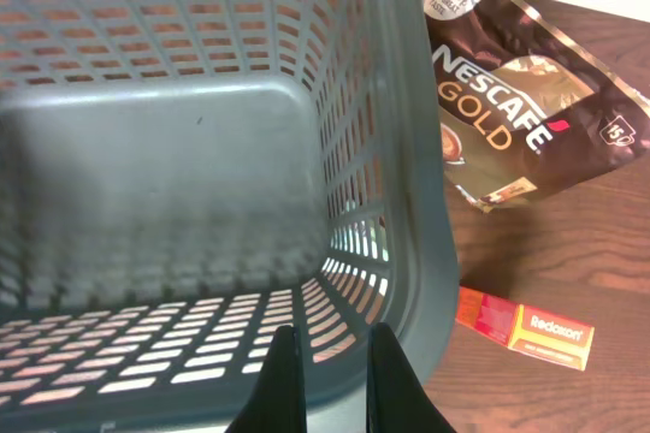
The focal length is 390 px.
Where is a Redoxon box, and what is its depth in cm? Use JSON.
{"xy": [541, 334], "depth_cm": 31.4}
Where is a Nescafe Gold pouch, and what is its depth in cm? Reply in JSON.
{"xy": [548, 122], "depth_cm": 31.5}
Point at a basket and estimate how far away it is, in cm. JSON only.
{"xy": [204, 206], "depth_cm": 41.1}
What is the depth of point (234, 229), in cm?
41.2
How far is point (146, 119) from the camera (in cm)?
41.2
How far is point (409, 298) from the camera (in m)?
0.17
